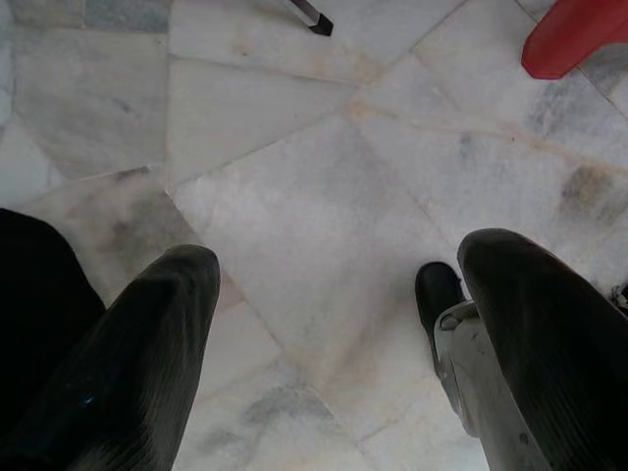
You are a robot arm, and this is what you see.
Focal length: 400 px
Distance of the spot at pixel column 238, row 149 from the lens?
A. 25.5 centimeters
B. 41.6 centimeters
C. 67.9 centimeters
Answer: C.
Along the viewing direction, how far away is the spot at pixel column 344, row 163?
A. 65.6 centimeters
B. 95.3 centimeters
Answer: A.
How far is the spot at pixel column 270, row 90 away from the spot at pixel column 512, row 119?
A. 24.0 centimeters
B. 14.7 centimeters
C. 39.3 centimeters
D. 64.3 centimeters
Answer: C.
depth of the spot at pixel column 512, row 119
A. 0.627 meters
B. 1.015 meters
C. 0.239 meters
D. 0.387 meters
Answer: A.
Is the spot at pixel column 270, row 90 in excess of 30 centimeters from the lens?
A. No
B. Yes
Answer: B.
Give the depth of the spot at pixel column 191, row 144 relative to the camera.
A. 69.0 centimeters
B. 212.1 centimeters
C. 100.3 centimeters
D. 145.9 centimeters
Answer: A.
